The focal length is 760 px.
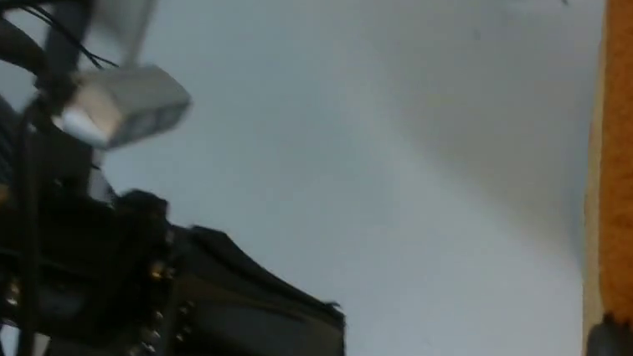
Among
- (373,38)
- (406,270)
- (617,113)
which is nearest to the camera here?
(617,113)

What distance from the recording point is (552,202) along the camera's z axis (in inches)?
15.55

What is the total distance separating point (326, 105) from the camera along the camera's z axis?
0.574 metres

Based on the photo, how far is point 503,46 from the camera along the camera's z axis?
444 mm

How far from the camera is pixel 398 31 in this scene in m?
0.524

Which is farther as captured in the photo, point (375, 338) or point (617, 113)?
point (375, 338)

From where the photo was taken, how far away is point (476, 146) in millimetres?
446

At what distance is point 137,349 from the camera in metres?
0.314

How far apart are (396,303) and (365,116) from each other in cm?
13.8

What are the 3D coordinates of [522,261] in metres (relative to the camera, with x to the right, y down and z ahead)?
(0.111, 0.045, 0.402)

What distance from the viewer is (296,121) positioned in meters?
0.602

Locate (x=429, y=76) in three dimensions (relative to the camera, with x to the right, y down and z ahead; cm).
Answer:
(7.3, -6.6, 48.9)

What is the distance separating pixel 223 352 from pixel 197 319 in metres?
0.019

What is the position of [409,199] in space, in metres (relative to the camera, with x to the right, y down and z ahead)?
(0.060, 0.014, 0.482)

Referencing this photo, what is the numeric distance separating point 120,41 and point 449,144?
0.595 m

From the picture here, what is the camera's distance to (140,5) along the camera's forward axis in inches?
36.29

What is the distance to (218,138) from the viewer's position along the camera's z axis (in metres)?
0.699

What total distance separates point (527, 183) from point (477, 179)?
0.118 ft

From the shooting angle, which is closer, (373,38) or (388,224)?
(388,224)

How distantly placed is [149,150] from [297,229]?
29.7 cm

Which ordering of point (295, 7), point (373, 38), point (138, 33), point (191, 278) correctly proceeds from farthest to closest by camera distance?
point (138, 33) > point (295, 7) > point (373, 38) > point (191, 278)

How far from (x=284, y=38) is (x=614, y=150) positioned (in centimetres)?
54.7

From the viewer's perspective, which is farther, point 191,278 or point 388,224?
point 388,224
